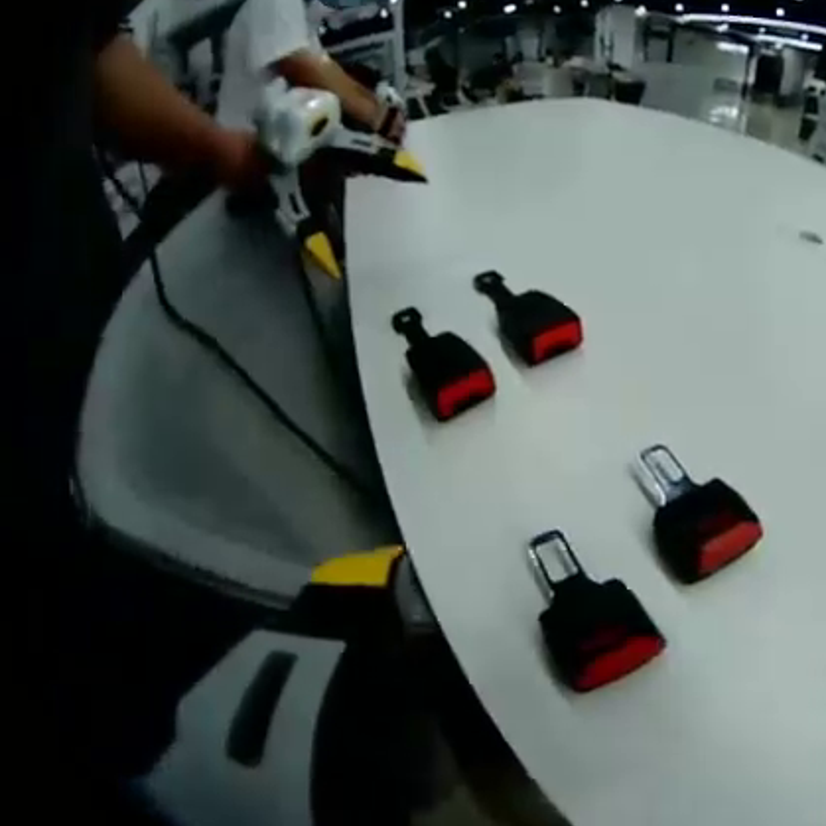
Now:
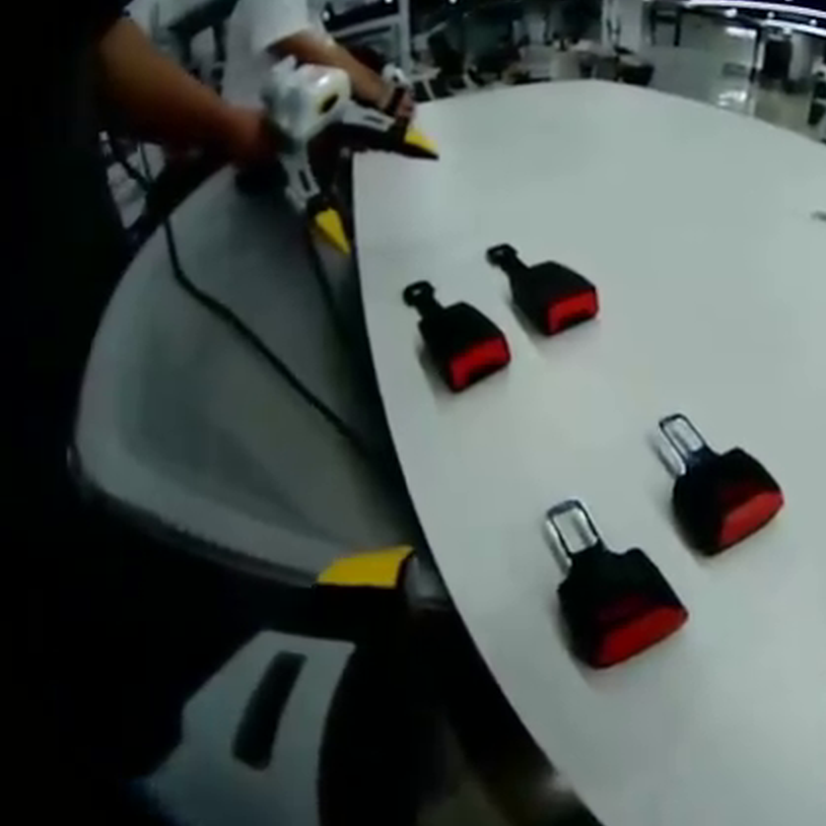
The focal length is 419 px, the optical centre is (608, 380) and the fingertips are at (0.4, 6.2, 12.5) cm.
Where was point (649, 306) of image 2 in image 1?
[634, 333]
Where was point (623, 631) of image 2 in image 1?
[604, 657]
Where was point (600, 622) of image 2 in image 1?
[582, 649]
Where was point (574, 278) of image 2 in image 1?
[559, 308]
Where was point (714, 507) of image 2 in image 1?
[693, 538]
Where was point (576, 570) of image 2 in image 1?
[558, 599]
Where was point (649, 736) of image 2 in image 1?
[630, 755]
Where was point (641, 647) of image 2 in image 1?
[621, 673]
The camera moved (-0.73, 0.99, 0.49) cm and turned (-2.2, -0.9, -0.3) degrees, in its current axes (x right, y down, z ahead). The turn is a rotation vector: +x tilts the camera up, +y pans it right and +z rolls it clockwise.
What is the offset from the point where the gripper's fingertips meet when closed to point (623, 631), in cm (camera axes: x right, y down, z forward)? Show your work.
In image 1: (604, 657)
Lens distortion: too large to triangulate
Depth by eye ~ 16.2 cm
Right of the camera ~ 0.7 cm
Down from the camera ~ 11.1 cm
Offset = (right, down, depth) - fingertips = (0.7, 11.1, 16.2) - (0.4, 6.2, 12.5) = (0.3, 4.9, 3.7) cm
Between the fingers? no
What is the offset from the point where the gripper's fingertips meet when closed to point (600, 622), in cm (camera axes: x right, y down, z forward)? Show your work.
In image 1: (582, 649)
Lens distortion: too large to triangulate
Depth by eye ~ 16.4 cm
Right of the camera ~ -0.3 cm
Down from the camera ~ 10.7 cm
Offset = (right, down, depth) - fingertips = (-0.3, 10.7, 16.4) - (0.4, 6.2, 12.5) = (-0.7, 4.5, 3.9) cm
Between the fingers? no
